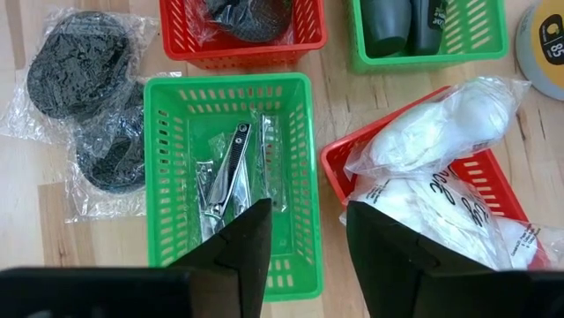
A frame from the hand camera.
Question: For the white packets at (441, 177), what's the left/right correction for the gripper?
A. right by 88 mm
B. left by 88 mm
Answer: A

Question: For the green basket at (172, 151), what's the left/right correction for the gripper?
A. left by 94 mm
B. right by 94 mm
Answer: A

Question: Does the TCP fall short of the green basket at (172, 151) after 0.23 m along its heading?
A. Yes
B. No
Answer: B

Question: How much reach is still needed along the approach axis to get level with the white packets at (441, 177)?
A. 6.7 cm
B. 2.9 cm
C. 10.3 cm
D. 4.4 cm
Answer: A

